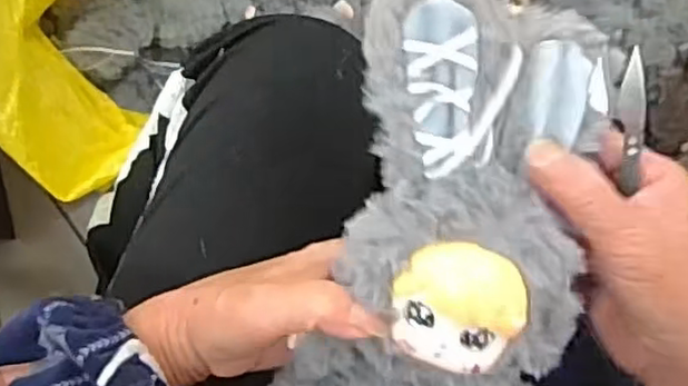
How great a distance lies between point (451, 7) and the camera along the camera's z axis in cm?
30.5

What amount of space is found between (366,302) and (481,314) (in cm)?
4.4

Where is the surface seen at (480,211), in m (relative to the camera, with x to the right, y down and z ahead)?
(0.051, 0.007, 0.299)

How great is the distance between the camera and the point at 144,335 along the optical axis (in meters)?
0.34

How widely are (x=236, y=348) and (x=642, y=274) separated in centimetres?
17.0

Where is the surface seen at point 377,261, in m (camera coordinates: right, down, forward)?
(0.012, 0.027, 0.307)

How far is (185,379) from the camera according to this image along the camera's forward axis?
352 mm

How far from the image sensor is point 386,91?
0.31 metres

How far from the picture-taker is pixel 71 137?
61.6cm

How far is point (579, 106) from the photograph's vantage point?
331 millimetres

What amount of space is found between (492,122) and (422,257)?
2.57 inches

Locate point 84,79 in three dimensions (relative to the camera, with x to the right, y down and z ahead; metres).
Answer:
(-0.239, -0.104, 0.658)

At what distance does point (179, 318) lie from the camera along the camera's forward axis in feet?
1.12

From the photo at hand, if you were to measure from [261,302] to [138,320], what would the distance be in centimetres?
7.2

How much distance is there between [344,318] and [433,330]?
0.04 metres

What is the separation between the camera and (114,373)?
1.037ft

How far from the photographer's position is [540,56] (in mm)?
330
